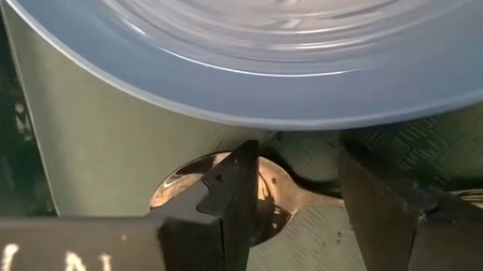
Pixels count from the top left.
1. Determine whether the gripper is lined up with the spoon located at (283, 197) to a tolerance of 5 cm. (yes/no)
Yes
